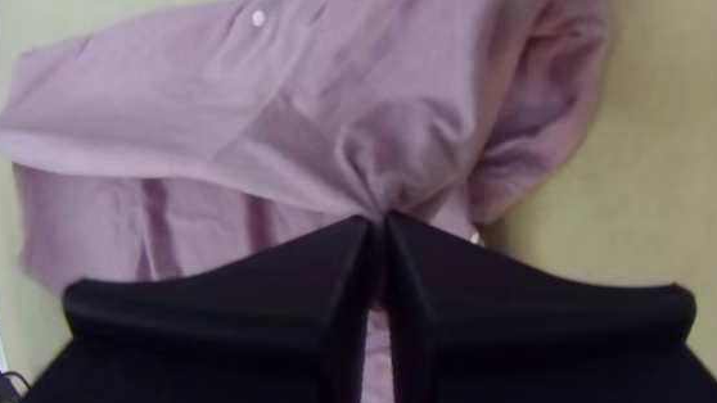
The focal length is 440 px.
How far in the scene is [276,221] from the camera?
0.230 m

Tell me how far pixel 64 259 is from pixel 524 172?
412 millimetres

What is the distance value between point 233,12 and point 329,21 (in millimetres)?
75

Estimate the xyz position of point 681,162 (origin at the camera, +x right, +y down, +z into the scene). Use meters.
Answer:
(0.132, -0.009, 0.146)

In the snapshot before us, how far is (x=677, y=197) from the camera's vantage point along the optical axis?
148mm

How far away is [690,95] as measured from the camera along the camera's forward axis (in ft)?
0.460

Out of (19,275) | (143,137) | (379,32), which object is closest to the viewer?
(379,32)

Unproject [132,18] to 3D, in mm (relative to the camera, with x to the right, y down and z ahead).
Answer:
(-177, -131, 287)

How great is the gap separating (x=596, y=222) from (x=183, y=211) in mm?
231

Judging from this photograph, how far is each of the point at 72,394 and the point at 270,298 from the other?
0.027 meters

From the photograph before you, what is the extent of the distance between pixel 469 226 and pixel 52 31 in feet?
1.536

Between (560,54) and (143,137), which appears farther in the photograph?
(143,137)

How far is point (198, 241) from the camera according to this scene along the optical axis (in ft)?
0.858

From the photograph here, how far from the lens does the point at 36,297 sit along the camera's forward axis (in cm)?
43.8

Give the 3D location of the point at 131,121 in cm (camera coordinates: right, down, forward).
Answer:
(-15.6, -4.8, 27.1)

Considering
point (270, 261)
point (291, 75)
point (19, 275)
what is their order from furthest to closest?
point (19, 275)
point (291, 75)
point (270, 261)

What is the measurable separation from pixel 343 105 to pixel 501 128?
7.1cm

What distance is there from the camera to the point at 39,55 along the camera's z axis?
0.359 meters

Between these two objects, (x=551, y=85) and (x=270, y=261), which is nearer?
(x=270, y=261)

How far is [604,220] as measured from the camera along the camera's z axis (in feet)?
0.538

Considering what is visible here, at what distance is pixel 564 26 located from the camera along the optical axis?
5.95 inches

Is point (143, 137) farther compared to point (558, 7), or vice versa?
point (143, 137)

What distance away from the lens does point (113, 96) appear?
0.944 ft
